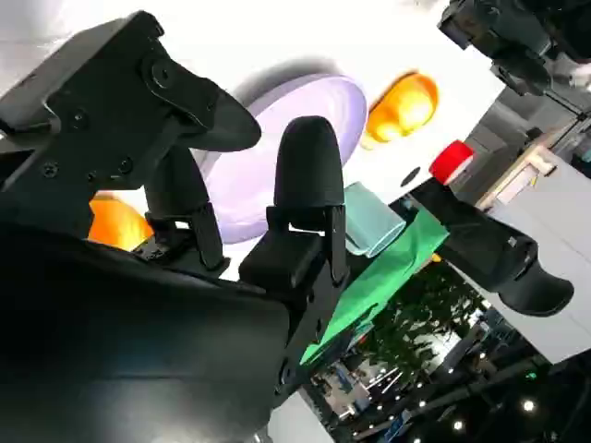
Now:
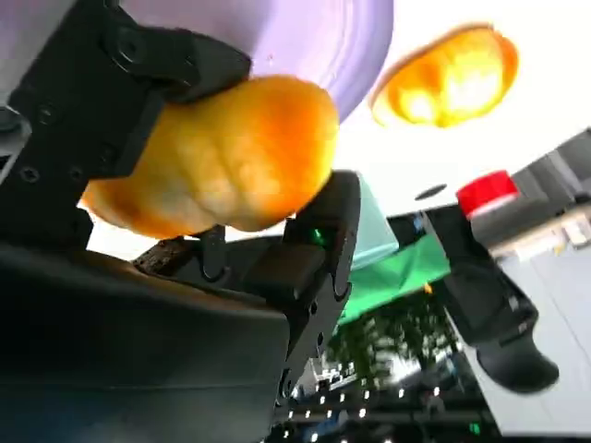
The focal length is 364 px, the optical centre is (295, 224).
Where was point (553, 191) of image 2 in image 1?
[508, 134]
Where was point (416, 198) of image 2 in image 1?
[402, 185]
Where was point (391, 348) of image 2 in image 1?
[426, 329]
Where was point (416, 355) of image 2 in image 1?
[451, 327]
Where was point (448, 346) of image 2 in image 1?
[476, 309]
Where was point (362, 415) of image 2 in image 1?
[422, 406]
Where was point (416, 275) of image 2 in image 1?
[422, 248]
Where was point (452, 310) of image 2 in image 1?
[464, 267]
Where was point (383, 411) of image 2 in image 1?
[441, 394]
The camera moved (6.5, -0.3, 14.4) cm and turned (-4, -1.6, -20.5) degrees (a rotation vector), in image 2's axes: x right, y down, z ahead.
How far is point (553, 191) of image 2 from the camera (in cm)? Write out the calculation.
Match in image 1: (508, 134)
Lens distortion: small
With the camera's turn undone = (508, 134) rotated by (4, 1.6, 20.5) degrees = (548, 191)
Shift in x = 548 − 553 = -5 px, too small to triangulate
Depth ≈ 174.0 cm
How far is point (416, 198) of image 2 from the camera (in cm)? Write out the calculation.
Match in image 1: (402, 185)
Lens distortion: small
With the camera's turn undone = (402, 185) rotated by (4, 1.6, 20.5) degrees = (425, 202)
Shift in x = 425 − 416 = 9 px, too small to triangulate
Depth ≈ 59.4 cm
